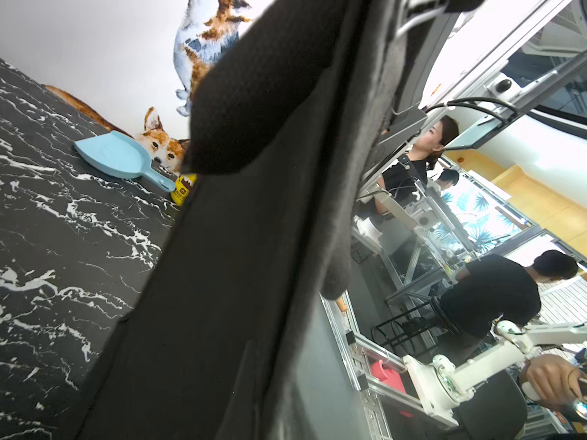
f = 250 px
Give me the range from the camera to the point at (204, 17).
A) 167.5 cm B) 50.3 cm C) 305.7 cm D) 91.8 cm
B) 50.3 cm
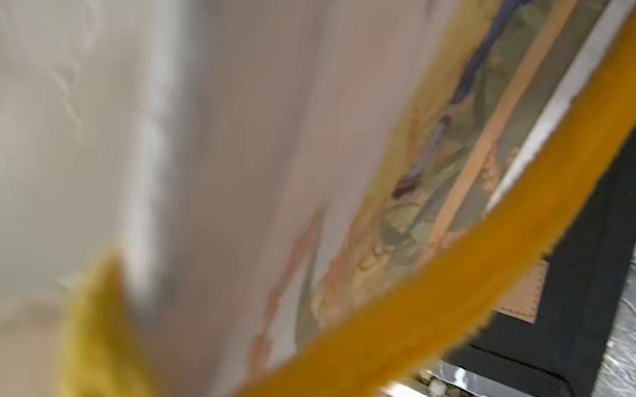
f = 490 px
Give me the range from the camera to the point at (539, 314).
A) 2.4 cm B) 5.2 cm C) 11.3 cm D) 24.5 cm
D) 24.5 cm
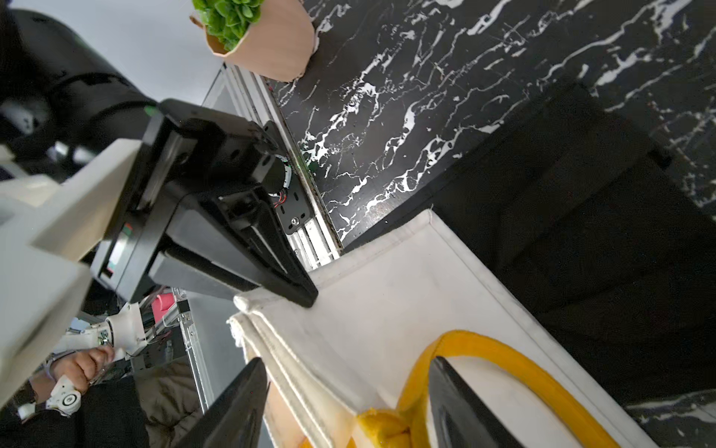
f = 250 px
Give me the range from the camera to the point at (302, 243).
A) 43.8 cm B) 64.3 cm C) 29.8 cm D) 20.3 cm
A) 43.8 cm
